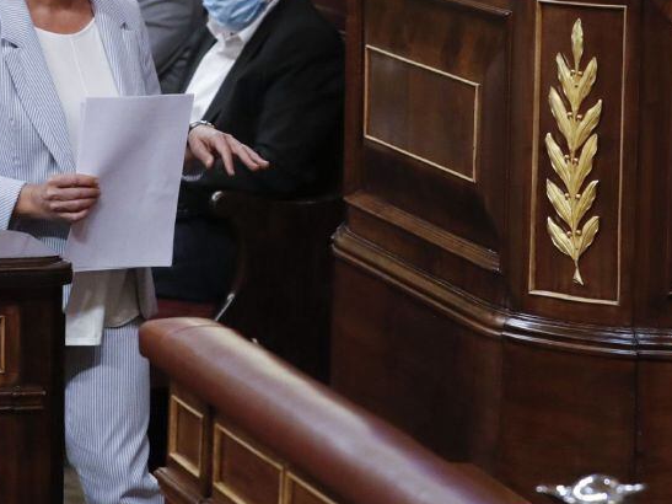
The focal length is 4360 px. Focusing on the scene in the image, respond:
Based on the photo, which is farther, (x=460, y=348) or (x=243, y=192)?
(x=243, y=192)

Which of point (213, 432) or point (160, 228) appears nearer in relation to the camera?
point (213, 432)

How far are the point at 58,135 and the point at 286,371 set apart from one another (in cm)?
218

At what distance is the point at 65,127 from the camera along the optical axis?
7.16 meters

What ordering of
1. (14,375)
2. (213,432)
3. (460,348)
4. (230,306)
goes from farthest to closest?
(230,306), (460,348), (14,375), (213,432)

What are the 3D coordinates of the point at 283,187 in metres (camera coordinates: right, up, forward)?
(-0.11, 0.14, 9.48)

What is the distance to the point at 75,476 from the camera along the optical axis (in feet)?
34.2

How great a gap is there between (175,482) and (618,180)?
190 cm

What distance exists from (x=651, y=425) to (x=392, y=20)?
131 centimetres

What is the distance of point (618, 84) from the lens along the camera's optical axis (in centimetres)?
726

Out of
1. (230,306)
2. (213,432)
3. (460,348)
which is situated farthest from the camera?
(230,306)

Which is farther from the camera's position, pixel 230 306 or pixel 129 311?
pixel 230 306

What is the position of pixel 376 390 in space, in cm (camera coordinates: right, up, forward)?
(8, -27, 861)

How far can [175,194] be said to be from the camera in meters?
7.32

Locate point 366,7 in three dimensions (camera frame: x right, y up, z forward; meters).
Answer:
(0.06, 0.48, 8.65)

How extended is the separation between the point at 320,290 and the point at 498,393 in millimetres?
2137

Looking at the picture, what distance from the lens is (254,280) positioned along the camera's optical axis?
9.47 meters

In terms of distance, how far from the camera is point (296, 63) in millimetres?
9515

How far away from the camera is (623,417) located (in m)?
7.44

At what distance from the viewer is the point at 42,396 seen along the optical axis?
6612mm

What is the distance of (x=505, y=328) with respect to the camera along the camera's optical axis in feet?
24.7

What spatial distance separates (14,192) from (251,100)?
262 cm

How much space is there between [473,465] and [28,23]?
48.6 inches
